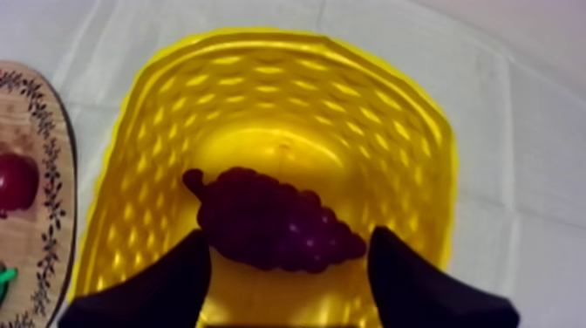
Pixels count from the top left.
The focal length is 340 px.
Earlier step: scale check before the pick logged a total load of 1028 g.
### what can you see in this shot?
A basket with a bunch of grapes in it, part of a round patterned board with a red item and a bit of something green, a pale cloth, and two dark gripper fingers.

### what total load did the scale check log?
The scale check logged 1028 g.

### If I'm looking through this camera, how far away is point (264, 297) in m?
0.236 m

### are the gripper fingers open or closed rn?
open

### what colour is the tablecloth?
white or pale grey

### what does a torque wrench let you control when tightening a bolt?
how much torque is applied

